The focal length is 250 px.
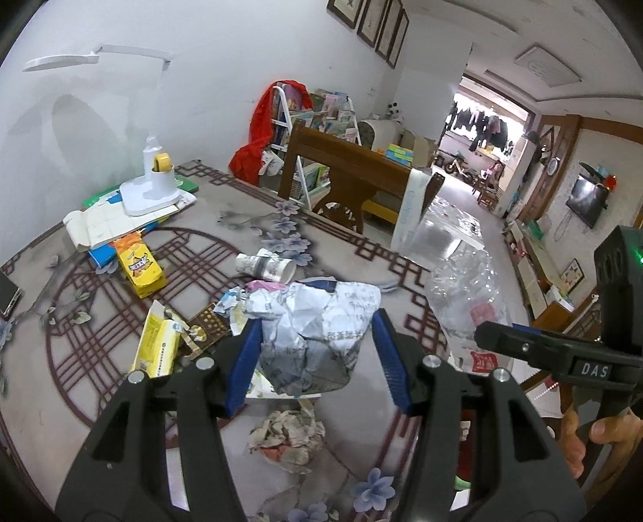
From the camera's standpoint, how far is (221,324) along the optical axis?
1.027 ft

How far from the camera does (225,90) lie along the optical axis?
715mm

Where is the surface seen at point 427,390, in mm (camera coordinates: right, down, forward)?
(35, 44, 65)

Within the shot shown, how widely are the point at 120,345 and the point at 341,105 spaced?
1.70m

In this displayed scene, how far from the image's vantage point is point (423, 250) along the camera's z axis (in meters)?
2.09

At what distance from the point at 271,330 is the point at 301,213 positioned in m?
0.54

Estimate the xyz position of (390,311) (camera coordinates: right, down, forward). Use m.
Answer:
(0.131, 0.109, 0.436)

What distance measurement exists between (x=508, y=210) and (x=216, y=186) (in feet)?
16.20

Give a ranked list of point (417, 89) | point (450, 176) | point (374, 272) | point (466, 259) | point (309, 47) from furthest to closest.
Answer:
point (450, 176)
point (417, 89)
point (309, 47)
point (374, 272)
point (466, 259)

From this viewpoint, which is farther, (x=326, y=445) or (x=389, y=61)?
(x=389, y=61)

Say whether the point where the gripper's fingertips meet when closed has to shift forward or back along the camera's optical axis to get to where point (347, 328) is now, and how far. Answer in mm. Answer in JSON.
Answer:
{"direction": "back", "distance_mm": 28}

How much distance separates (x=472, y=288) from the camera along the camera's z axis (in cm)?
14.0

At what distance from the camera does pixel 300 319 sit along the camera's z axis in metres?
0.10

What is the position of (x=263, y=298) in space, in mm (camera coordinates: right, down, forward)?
(-25, 21, 109)

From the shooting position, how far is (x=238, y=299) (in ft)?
1.07

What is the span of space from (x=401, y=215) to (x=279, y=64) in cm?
88.8

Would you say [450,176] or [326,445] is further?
[450,176]

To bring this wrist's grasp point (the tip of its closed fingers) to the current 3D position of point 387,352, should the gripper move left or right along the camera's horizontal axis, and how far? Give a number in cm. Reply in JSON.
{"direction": "right", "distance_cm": 2.7}

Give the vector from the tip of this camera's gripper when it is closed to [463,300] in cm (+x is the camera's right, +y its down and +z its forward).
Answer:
(9.6, -0.3, 1.2)

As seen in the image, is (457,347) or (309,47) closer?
(457,347)

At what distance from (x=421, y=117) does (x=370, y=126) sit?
1828 millimetres

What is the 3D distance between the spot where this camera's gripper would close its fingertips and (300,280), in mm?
318

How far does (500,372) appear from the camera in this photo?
0.198ft

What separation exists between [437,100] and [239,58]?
10.294ft

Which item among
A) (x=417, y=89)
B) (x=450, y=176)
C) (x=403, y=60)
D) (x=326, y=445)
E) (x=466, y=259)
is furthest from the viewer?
(x=450, y=176)

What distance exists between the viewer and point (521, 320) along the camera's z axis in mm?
1660

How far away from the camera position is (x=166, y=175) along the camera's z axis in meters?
0.45
